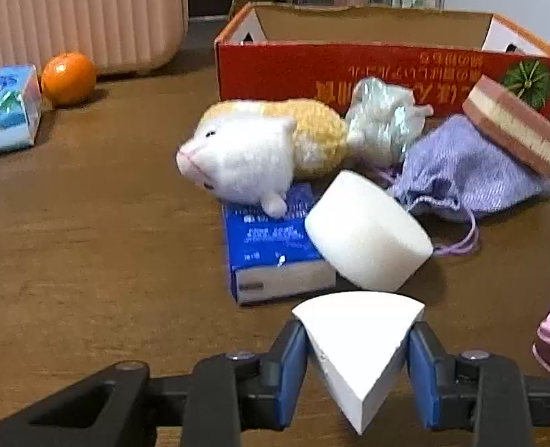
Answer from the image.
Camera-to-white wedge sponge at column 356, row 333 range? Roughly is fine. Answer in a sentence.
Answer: Along the camera's viewing axis, the white wedge sponge at column 356, row 333 is 142 mm out.
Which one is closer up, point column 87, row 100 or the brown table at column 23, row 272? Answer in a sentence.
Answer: Looking at point column 87, row 100 and the brown table at column 23, row 272, what sits nearer the lens is the brown table at column 23, row 272.
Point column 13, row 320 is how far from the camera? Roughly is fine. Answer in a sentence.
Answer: The image puts point column 13, row 320 at a depth of 250 mm.
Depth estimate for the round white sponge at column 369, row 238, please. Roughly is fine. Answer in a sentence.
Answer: The round white sponge at column 369, row 238 has a depth from the camera of 223 mm.
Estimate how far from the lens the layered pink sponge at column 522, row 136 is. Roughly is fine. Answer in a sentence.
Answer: The layered pink sponge at column 522, row 136 is at a depth of 300 mm.
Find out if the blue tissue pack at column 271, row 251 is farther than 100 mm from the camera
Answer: yes
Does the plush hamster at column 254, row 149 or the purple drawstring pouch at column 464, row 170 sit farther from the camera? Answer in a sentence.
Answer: Measured from the camera, the farther of the plush hamster at column 254, row 149 and the purple drawstring pouch at column 464, row 170 is the purple drawstring pouch.
